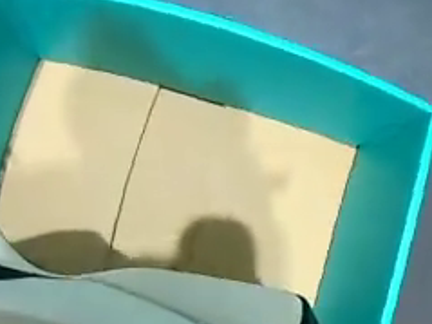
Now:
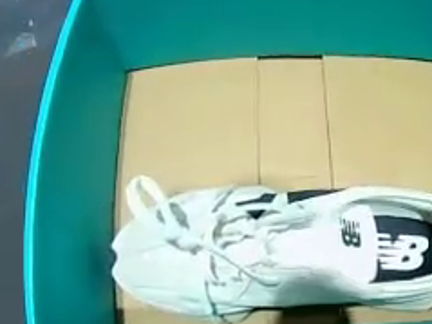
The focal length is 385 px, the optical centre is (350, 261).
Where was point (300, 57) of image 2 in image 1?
[203, 99]
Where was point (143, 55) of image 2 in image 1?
[54, 51]
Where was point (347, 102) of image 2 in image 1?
[229, 165]
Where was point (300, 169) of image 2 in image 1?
[158, 225]
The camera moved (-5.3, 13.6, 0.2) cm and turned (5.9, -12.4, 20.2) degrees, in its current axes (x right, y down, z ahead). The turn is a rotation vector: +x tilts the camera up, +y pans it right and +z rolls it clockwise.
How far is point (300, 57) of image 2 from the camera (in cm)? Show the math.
Match in image 1: (203, 99)
Lens distortion: too large to triangulate
Depth by eye ≈ 36.0 cm
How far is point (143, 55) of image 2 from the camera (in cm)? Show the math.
Match in image 1: (54, 51)
Lens distortion: too large to triangulate
Depth by eye ≈ 30.8 cm
